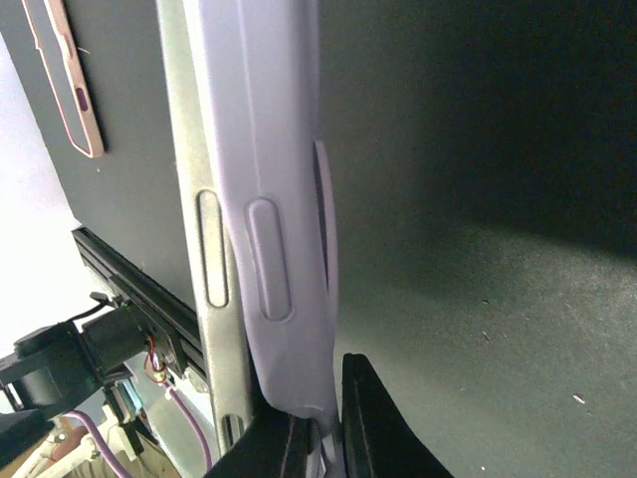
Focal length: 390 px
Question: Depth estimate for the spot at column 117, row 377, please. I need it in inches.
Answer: 30.7 inches, roughly.

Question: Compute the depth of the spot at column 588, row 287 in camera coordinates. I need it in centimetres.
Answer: Looks like 10.0 centimetres.

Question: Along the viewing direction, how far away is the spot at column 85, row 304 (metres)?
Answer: 0.742 metres from the camera.

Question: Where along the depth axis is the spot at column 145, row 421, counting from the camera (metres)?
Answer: The spot at column 145, row 421 sits about 0.950 metres away.

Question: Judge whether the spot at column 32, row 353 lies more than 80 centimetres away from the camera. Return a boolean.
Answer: False

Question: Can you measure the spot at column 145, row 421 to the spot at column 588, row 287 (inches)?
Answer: Straight line: 42.2 inches.

